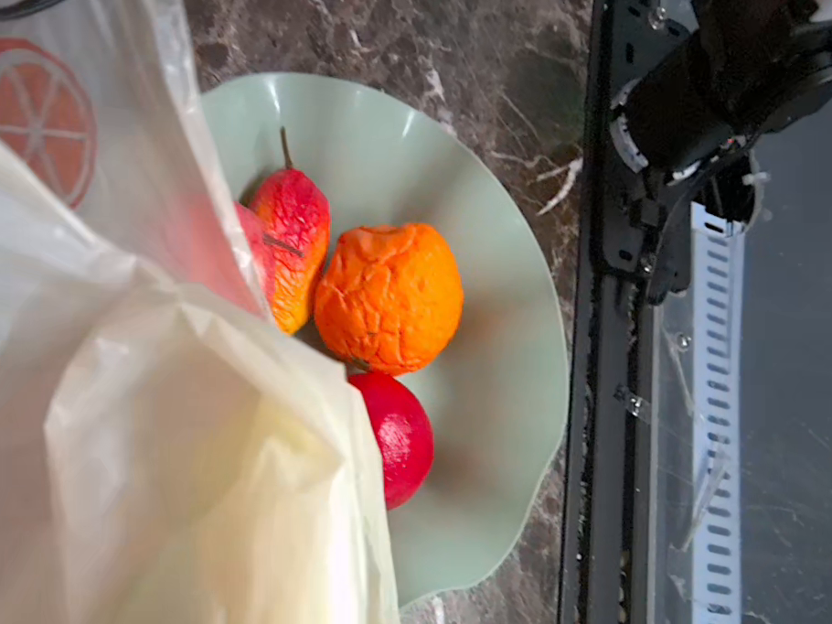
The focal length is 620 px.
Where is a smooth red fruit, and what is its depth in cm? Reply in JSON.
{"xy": [396, 414], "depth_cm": 26.3}
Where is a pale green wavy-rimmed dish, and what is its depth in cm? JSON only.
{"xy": [390, 166], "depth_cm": 30.4}
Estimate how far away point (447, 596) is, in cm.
31.8
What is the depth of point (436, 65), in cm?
38.2
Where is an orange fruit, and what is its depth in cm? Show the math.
Position in the image: (390, 296)
Opposite edges: (314, 299), (463, 299)
Span in pixels = 463 - 314 = 149 px
Real span ≈ 6.7 cm
Depth = focal length · real span / span in pixels = 620 · 6.7 / 149 = 27.9 cm
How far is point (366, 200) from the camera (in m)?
0.31
